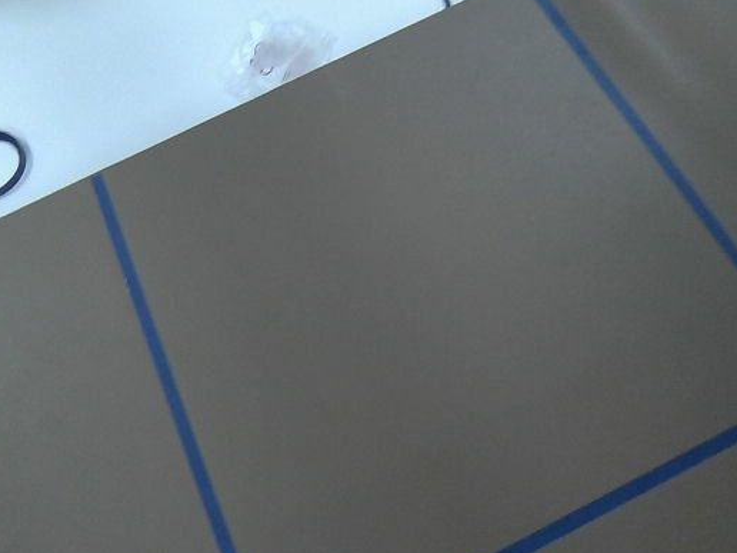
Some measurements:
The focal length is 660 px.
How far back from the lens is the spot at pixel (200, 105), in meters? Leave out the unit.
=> 0.56
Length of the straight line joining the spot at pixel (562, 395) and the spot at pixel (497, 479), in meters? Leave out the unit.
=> 0.07
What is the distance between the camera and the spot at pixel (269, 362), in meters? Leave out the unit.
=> 0.47
